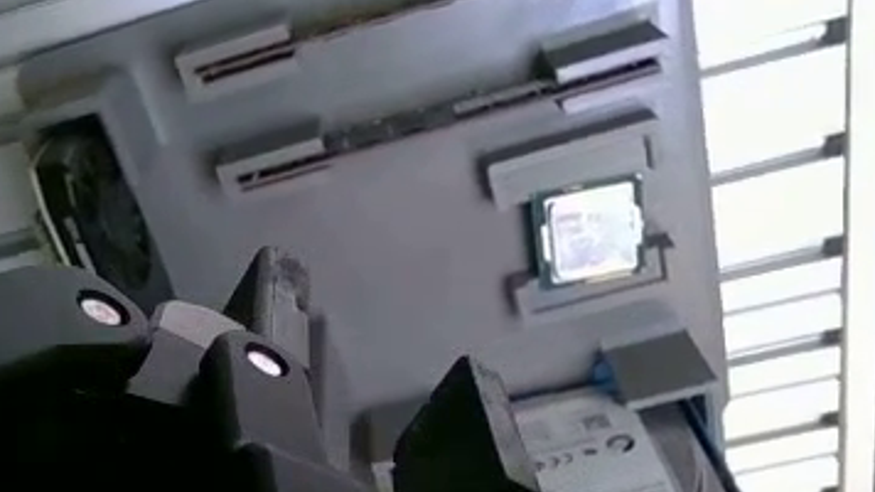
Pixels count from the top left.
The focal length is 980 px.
How wide do my fingers need to spread to hold the small square silver processor chip (meters)? About 0.034 metres.
